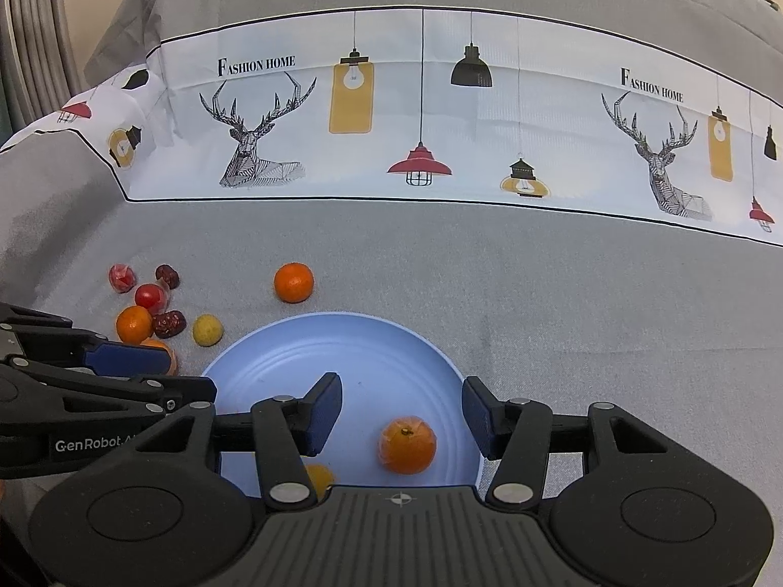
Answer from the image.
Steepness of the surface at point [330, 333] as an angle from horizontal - 48°
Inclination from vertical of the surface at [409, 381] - 73°
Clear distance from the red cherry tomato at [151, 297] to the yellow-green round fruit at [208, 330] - 5.5 centimetres
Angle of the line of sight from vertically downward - 44°
